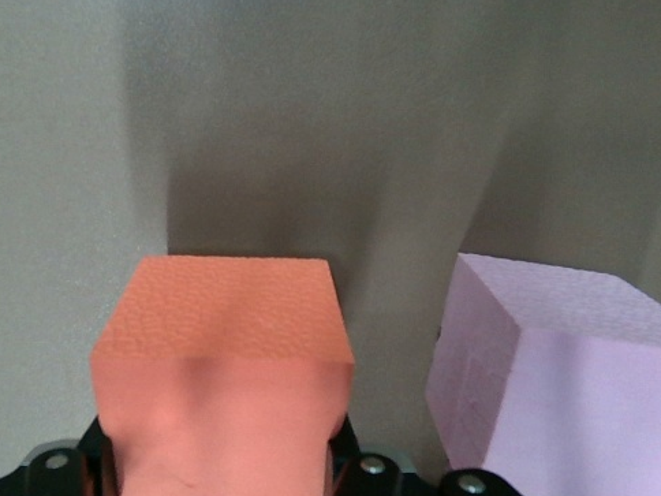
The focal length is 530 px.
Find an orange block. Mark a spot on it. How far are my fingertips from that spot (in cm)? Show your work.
Where the fingertips would meet: pixel (226, 432), depth ≈ 16.4 cm
Orange block: pixel (223, 357), depth ≈ 11.6 cm
Ahead = object depth − fingertip depth = 11.6 − 16.4 = -4.8 cm
Right of the fingertips ≈ 0.2 cm
Down from the fingertips ≈ -3.5 cm
Distance = √(ahead² + right² + down²) = √((-4.8)² + 0.2² + (-3.5)²) = 5.9 cm
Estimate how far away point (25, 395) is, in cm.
20.8
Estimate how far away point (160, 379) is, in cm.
11.7
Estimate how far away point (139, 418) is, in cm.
12.2
